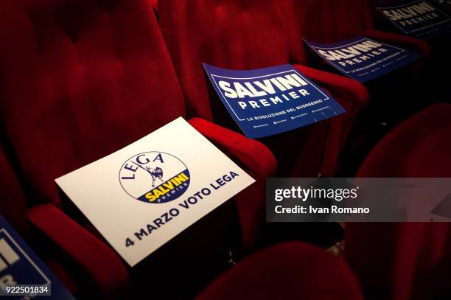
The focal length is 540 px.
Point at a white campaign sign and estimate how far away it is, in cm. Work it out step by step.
Pixel: (154, 188)
Opposite edges: (82, 211), (233, 163)
Size in the image = √((233 − 82)² + (211 − 163)²) = 158 px
Actual size ≈ 42.0 cm
Distance from the camera = focal length × actual size ÷ size in the image = 540 × 42.0 ÷ 158 = 143.5 cm
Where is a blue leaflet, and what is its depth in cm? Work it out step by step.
Pixel: (271, 99)
Opposite edges: (214, 87), (343, 112)
Size in the image = √((343 − 214)² + (112 − 87)²) = 131 px
Actual size ≈ 42.8 cm
Distance from the camera = focal length × actual size ÷ size in the image = 540 × 42.8 ÷ 131 = 176.4 cm
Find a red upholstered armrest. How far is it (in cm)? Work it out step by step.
Pixel: (252, 165)
Opposite edges: (228, 130), (253, 240)
Size in the image = √((253 − 228)² + (240 − 130)²) = 113 px
Actual size ≈ 34.4 cm
Distance from the camera = focal length × actual size ÷ size in the image = 540 × 34.4 ÷ 113 = 164.4 cm
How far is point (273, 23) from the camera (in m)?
2.07
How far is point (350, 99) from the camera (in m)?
1.96
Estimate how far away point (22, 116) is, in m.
1.50
